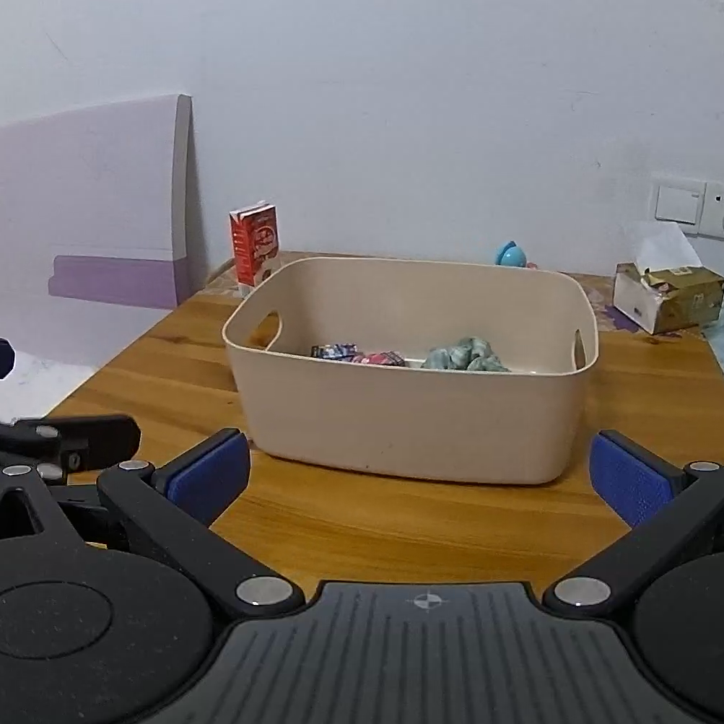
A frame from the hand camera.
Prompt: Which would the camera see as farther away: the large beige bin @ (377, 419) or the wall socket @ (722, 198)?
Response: The wall socket is further away.

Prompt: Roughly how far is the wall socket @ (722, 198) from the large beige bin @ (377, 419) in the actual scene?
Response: I'd say 64.0 cm.

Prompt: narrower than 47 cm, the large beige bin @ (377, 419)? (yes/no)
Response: yes

